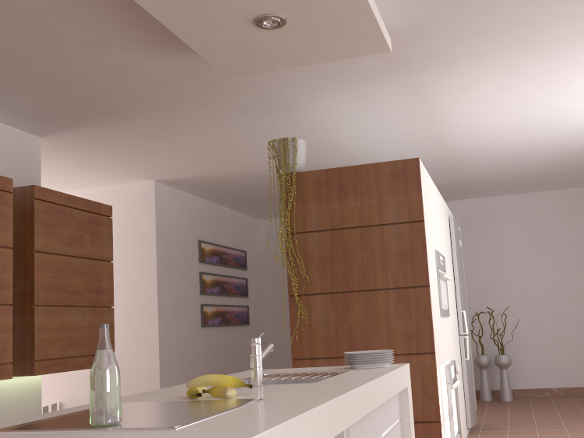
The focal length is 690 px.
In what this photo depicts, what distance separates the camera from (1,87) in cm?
413

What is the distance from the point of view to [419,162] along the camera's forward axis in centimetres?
427

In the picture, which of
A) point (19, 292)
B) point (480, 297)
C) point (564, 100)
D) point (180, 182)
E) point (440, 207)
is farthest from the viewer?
point (480, 297)

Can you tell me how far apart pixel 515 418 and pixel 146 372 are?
3572 millimetres

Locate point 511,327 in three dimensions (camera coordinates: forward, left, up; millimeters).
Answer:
(8414, -2701, -1343)

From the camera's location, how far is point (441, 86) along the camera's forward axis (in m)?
4.49

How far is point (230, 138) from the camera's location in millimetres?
5438

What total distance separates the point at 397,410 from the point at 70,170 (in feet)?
13.8

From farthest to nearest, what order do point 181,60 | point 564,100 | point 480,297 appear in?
point 480,297, point 564,100, point 181,60

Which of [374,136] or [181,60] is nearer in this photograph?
[181,60]

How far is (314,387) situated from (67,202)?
9.94ft

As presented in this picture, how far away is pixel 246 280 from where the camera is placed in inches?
347

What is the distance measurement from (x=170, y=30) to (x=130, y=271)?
13.0ft

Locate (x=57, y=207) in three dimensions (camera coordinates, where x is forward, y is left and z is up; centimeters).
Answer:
(467, 157, 8)

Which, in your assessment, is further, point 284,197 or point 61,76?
point 284,197

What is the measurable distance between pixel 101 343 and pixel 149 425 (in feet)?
0.73

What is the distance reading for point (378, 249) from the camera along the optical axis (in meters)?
4.27

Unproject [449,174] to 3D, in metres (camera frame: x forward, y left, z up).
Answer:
(7.23, -1.66, 0.47)

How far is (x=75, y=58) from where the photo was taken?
12.3 feet

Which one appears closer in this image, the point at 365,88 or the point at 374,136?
the point at 365,88

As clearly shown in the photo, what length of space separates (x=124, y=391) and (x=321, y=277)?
3101mm

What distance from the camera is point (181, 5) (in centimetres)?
292

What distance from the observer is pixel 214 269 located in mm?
7930
